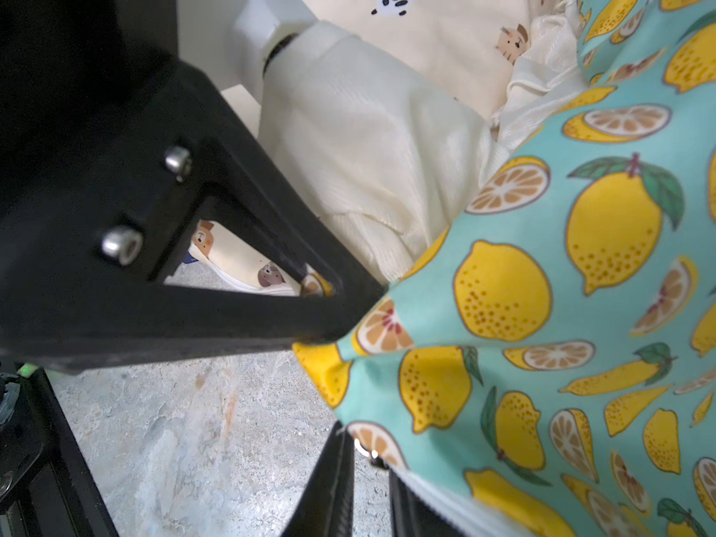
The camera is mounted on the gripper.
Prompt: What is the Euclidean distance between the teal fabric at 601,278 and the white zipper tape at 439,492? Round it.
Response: Just about 5 cm.

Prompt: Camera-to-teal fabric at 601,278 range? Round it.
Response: The teal fabric at 601,278 sits about 6 cm away.

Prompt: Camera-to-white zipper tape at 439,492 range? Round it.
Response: Roughly 6 cm from the viewpoint.

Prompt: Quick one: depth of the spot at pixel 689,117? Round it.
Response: 6 cm, roughly.

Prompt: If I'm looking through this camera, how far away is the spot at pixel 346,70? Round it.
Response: The depth is 10 cm.

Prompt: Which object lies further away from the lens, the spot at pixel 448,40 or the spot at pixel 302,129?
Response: The spot at pixel 448,40 is the more distant one.

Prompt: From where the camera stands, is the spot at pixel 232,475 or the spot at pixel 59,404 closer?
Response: Should be the spot at pixel 232,475.

